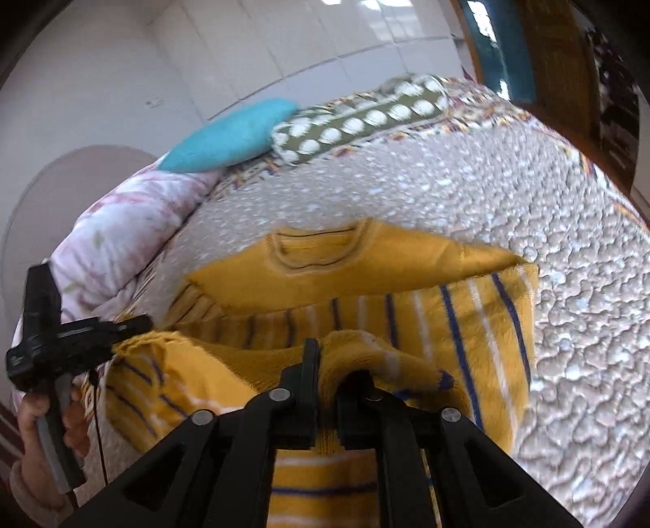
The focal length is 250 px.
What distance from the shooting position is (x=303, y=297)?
23.0 cm

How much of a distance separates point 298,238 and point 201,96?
219.3cm

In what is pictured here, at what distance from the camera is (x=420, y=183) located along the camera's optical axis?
0.294 metres

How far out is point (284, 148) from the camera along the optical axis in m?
0.507

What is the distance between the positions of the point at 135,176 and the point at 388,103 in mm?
665

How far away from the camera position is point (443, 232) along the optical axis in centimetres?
22.4

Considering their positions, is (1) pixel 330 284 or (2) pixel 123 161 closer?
(1) pixel 330 284

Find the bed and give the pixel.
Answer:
(549,210)

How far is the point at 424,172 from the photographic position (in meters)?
0.309

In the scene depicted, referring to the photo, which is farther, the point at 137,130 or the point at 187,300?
the point at 137,130

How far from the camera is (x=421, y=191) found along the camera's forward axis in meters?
0.281

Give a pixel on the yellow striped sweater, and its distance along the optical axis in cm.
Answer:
(365, 275), 21.2 cm

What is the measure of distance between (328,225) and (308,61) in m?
1.816

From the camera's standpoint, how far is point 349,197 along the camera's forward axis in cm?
33.1

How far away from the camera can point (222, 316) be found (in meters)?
0.267

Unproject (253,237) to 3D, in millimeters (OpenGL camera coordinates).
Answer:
(-98, 57, -365)

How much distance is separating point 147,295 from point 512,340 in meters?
0.546

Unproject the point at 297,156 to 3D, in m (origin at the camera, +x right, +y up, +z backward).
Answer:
(-0.047, 0.266, -0.512)

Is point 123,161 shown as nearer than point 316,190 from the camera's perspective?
No
